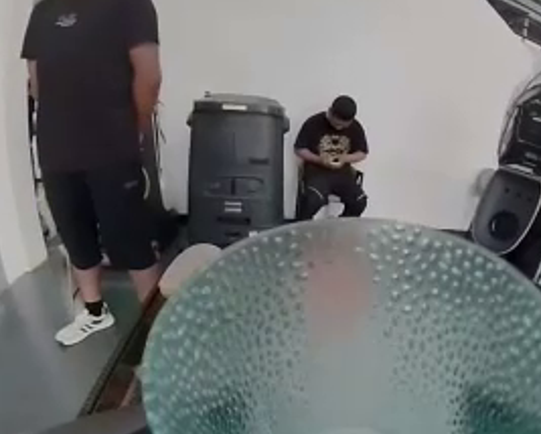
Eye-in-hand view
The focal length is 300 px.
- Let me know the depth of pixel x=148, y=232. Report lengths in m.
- Looks like 1.20 metres.
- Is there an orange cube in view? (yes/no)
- No.
